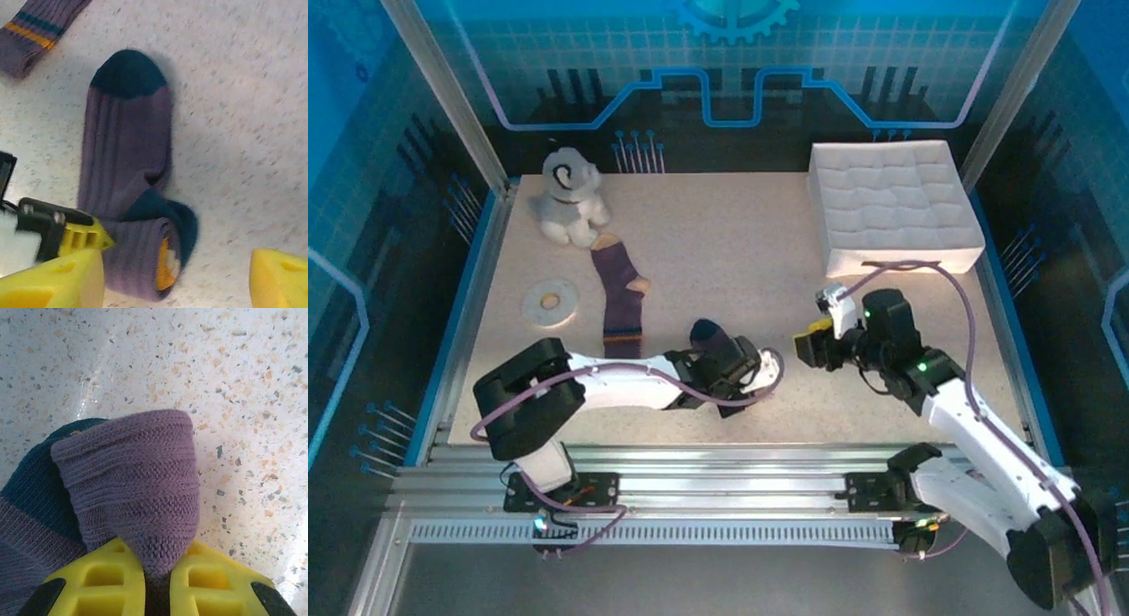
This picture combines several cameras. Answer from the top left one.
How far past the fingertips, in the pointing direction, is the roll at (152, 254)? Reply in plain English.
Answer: Only counting the approach direction, the roll at (152, 254) is forward of the fingertip plane by 9.9 centimeters.
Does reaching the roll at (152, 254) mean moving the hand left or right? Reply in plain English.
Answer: With the gripper as reference, the roll at (152, 254) sits to the left.
